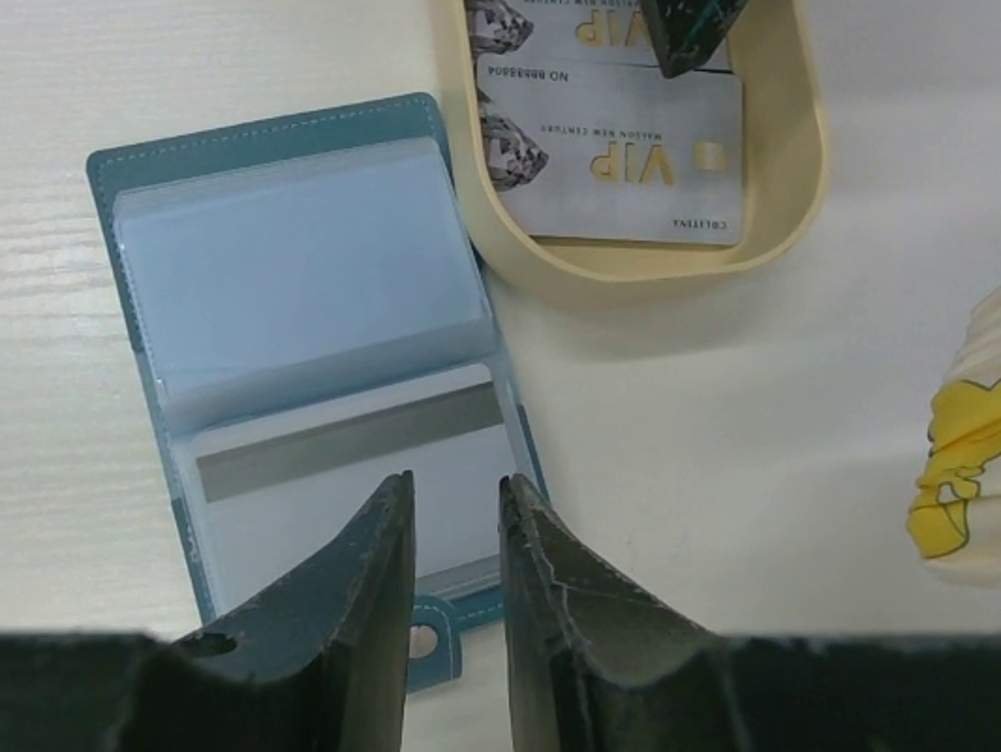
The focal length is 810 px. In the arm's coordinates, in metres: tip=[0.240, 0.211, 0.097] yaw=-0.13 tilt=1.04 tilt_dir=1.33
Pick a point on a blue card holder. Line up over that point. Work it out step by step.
Blue card holder: pixel (310, 318)
Where the gripper would land: (403, 498)
Error right in the image ≈ -0.028 m
Error up in the image ≈ 0.050 m
Image right, in the arm's axes = (cos(yaw), sin(yaw)) = (cos(-0.13), sin(-0.13)) = (0.992, -0.130)
Image up, in the arm's axes = (-sin(yaw), cos(yaw)) = (0.130, 0.992)
Move = error right * image right + error up * image up = -0.028 * (0.992, -0.130) + 0.050 * (0.130, 0.992) = (-0.021, 0.053) m
New position = tip + move = (0.240, 0.211) + (-0.021, 0.053) = (0.219, 0.264) m
Length of the move = sqrt((-0.021)^2 + 0.053^2) = 0.057 m
Lined up before the move (within 0.02 m)? 0.057 >= 0.02, so no
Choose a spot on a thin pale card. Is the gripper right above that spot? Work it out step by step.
Thin pale card: pixel (615, 155)
Where the gripper would land: (403, 498)
Error right in the image ≈ 0.063 m
Error up in the image ≈ 0.105 m
Image right, in the arm's axes = (cos(yaw), sin(yaw)) = (cos(-0.13), sin(-0.13)) = (0.992, -0.130)
Image up, in the arm's axes = (-sin(yaw), cos(yaw)) = (0.130, 0.992)
Move = error right * image right + error up * image up = 0.063 * (0.992, -0.130) + 0.105 * (0.130, 0.992) = (0.076, 0.096) m
New position = tip + move = (0.240, 0.211) + (0.076, 0.096) = (0.316, 0.307) m
Length of the move = sqrt(0.076^2 + 0.096^2) = 0.122 m
Lined up (within 0.02 m)? 0.122 >= 0.02, so no
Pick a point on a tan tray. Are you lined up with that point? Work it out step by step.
Tan tray: pixel (575, 271)
Where the gripper would land: (403, 498)
Error right in the image ≈ 0.043 m
Error up in the image ≈ 0.061 m
Image right, in the arm's axes = (cos(yaw), sin(yaw)) = (cos(-0.13), sin(-0.13)) = (0.992, -0.130)
Image up, in the arm's axes = (-sin(yaw), cos(yaw)) = (0.130, 0.992)
Move = error right * image right + error up * image up = 0.043 * (0.992, -0.130) + 0.061 * (0.130, 0.992) = (0.051, 0.055) m
New position = tip + move = (0.240, 0.211) + (0.051, 0.055) = (0.291, 0.266) m
Length of the move = sqrt(0.051^2 + 0.055^2) = 0.075 m
Lined up (within 0.02 m)? 0.075 >= 0.02, so no
